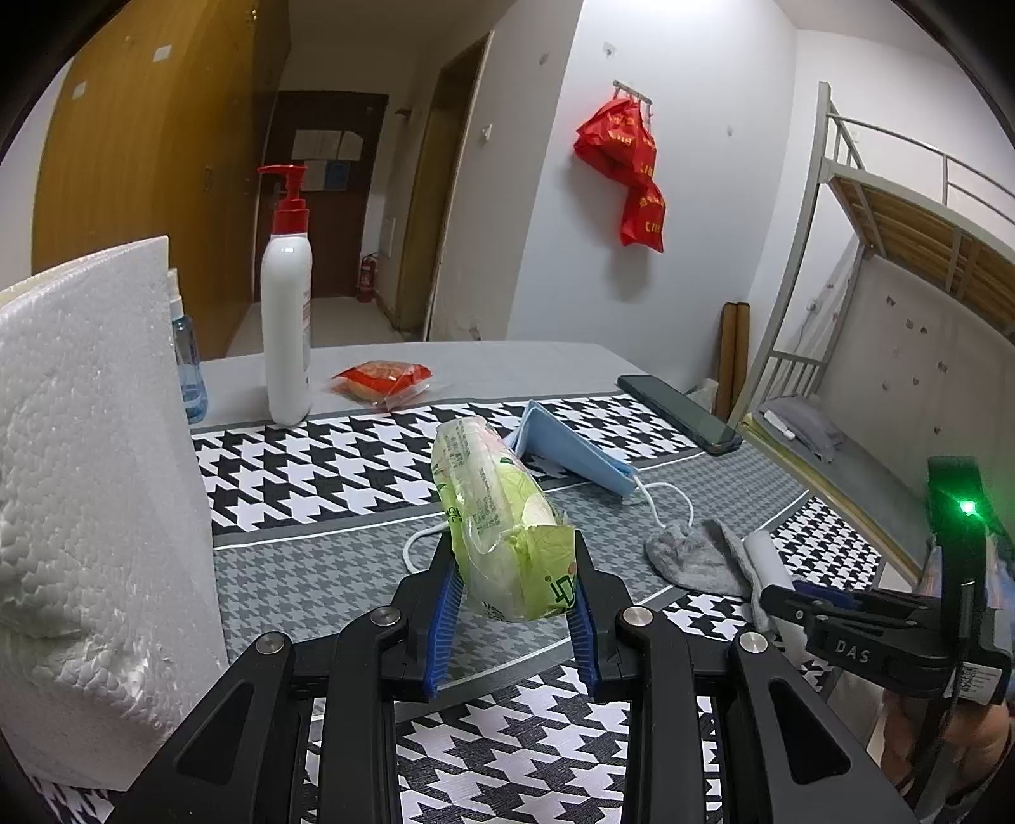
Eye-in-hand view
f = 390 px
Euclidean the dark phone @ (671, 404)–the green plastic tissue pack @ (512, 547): 395 mm.
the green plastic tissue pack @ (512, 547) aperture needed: 30 mm.
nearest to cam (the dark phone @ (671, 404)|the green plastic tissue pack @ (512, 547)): The green plastic tissue pack.
